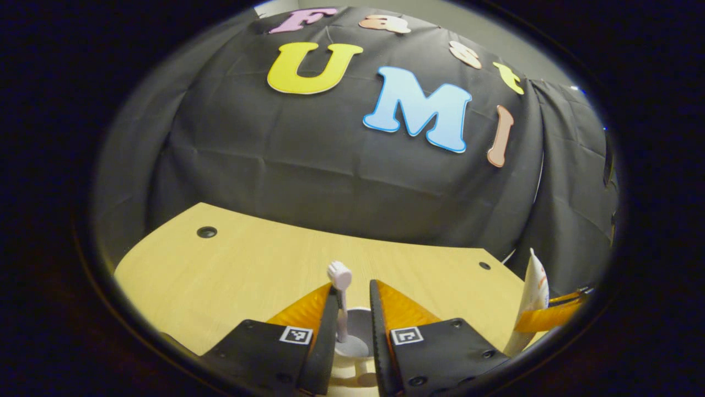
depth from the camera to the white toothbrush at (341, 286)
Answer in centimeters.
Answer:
11.0 cm
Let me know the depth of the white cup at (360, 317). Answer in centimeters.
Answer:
18.3 cm
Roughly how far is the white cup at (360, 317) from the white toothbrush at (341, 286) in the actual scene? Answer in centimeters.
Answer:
13.1 cm
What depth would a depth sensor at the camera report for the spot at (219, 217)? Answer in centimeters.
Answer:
44.5 cm
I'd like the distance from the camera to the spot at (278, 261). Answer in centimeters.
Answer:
34.8 cm
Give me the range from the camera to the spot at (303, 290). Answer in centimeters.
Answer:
28.3 cm
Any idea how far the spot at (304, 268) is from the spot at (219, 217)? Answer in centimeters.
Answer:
34.9 cm
